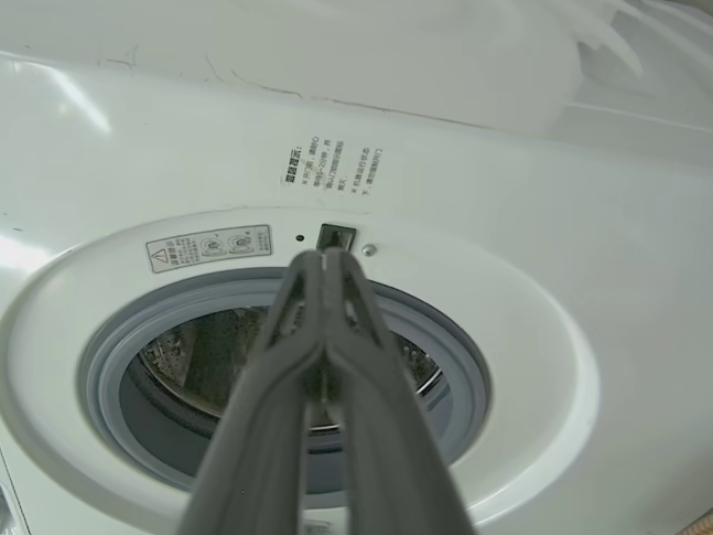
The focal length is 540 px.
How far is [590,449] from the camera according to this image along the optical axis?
0.49 meters

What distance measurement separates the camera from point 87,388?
43.0cm

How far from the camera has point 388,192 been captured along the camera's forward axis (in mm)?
296

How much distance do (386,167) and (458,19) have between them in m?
0.22

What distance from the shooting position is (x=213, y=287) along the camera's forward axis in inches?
14.35

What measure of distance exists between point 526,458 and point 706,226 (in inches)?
11.52

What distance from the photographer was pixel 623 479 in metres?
0.53

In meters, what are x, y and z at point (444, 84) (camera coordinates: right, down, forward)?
(0.050, -0.105, 0.309)

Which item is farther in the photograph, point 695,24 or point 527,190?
point 695,24

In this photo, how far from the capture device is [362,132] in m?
0.27

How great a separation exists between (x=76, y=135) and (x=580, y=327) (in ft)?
1.08

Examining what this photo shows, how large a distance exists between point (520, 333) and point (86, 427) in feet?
1.23

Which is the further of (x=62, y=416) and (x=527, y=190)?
(x=62, y=416)

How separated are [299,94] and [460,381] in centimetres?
27.0

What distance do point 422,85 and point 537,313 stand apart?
18.6 centimetres

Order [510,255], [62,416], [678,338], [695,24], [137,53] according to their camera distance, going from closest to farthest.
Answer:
[137,53], [510,255], [678,338], [62,416], [695,24]

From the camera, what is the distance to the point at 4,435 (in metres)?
0.45

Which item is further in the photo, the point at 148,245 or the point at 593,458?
the point at 593,458

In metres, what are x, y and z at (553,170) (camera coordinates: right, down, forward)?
(0.104, -0.052, 0.295)

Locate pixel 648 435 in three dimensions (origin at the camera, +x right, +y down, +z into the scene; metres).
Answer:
(0.243, 0.139, 0.479)

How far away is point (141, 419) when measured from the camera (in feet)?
1.67

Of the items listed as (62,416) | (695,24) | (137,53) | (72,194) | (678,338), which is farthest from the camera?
(695,24)

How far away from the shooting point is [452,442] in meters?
0.50
